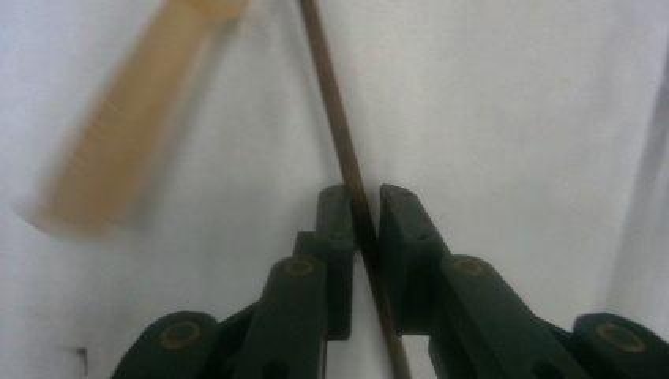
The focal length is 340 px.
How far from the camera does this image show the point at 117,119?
10.1cm

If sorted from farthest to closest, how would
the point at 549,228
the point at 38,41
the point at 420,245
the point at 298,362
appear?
the point at 549,228 → the point at 38,41 → the point at 420,245 → the point at 298,362

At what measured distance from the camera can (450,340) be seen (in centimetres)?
6.2

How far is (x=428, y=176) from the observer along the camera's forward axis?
0.367 feet

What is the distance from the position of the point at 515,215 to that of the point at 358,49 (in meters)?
0.076

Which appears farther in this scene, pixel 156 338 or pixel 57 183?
pixel 57 183

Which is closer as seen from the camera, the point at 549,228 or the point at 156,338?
the point at 156,338

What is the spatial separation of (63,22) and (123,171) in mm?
44

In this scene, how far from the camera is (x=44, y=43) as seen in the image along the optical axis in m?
0.097

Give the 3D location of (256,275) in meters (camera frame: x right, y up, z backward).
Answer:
(-0.025, -0.028, -0.111)

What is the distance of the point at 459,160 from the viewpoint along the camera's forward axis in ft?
0.368

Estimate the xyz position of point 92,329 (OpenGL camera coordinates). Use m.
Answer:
(-0.077, -0.044, -0.108)

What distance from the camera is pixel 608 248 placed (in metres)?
0.121

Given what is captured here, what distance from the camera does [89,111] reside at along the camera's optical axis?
100 millimetres

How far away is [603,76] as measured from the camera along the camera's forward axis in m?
0.113

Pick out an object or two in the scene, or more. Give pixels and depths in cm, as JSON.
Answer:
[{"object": "thin brown stick", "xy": [332, 119], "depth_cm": 10.7}]

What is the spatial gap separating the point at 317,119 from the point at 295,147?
0.011 metres

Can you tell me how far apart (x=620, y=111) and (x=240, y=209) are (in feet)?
0.429
